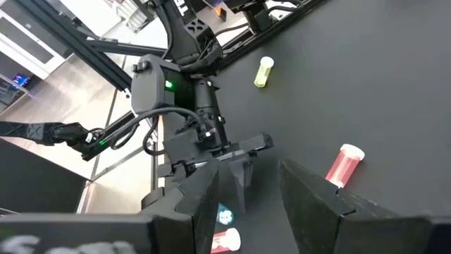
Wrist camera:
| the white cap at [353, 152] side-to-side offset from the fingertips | 14.2 cm to the right |
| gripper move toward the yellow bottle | 7.2 cm to the right, 1.8 cm up, 39.2 cm forward |
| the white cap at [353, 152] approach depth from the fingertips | 15.0 cm |
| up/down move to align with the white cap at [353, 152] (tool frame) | 6.7 cm down |
